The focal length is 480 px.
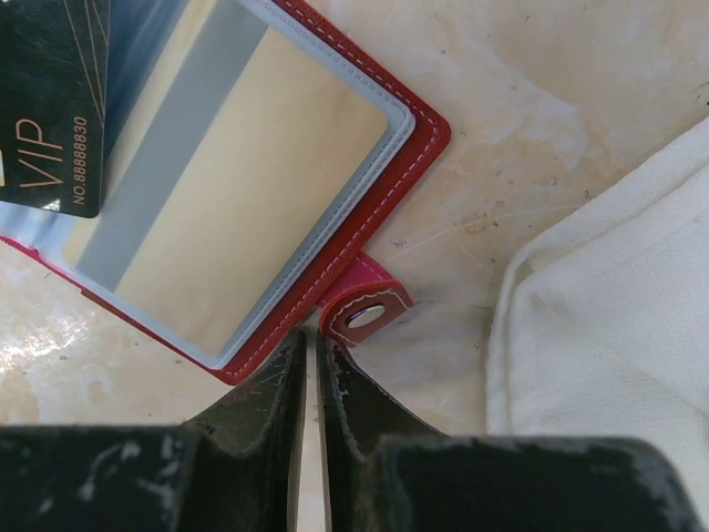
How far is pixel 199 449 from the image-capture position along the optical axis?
32 millimetres

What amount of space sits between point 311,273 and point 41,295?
0.088 meters

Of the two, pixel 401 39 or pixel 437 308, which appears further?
pixel 437 308

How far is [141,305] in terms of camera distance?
5.38 inches

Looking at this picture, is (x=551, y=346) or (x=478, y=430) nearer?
(x=551, y=346)

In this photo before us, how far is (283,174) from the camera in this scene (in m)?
0.121

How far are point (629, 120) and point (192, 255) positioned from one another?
0.119m

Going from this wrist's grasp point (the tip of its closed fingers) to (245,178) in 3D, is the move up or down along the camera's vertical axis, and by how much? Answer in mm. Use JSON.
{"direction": "up", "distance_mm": 44}

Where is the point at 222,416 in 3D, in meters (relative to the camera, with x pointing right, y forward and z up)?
(-0.022, 0.078, -0.025)

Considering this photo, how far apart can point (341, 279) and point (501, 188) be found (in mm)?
50

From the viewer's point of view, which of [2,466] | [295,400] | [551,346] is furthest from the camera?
[551,346]

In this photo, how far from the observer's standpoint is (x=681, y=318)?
0.131 m

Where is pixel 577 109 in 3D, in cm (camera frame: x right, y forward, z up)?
(5.6, 12.3, 3.9)

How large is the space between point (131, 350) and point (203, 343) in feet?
0.099

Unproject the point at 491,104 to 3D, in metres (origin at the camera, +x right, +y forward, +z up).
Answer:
(0.034, 0.123, 0.041)

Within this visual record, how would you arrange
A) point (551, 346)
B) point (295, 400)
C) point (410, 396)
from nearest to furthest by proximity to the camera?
point (295, 400) < point (551, 346) < point (410, 396)

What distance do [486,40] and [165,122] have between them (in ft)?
0.265

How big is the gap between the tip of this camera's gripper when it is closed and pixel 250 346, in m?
0.019

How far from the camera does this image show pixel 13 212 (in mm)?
125

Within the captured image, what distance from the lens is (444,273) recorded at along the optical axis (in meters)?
0.141

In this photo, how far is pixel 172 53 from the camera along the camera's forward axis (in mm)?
110

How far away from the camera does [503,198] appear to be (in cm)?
13.2

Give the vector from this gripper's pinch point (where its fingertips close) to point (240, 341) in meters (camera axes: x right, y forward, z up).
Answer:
(-0.021, -0.005, -0.001)

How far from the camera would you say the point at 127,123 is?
11.6 cm

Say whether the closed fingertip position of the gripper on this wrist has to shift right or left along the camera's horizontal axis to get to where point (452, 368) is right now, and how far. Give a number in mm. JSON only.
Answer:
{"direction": "right", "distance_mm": 44}

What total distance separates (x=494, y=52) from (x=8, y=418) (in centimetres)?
19.8

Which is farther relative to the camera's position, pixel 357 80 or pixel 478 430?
pixel 478 430
